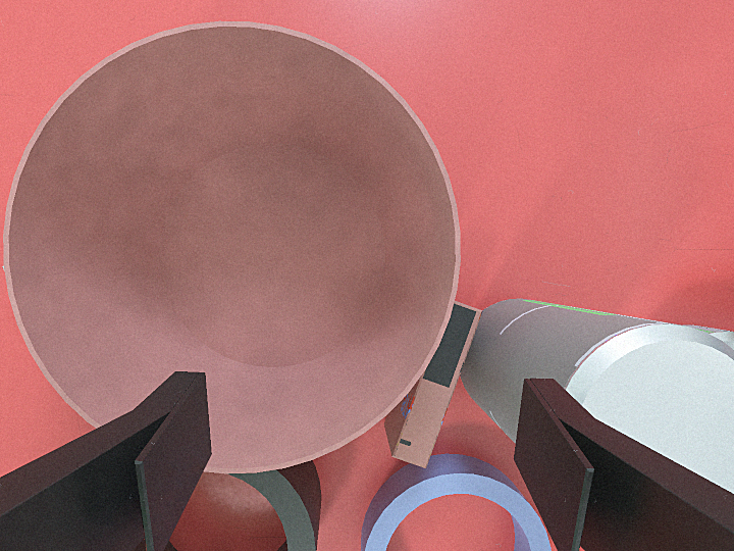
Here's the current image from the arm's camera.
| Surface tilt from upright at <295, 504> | 90° |
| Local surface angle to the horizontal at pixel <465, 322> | 0° |
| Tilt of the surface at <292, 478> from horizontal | 89° |
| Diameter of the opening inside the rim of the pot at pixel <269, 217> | 16cm |
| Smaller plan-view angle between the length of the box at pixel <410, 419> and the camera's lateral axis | 70° |
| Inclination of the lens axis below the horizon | 87° |
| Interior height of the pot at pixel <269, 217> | 8cm |
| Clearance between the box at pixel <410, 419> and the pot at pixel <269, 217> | 1cm |
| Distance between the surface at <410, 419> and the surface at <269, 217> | 12cm |
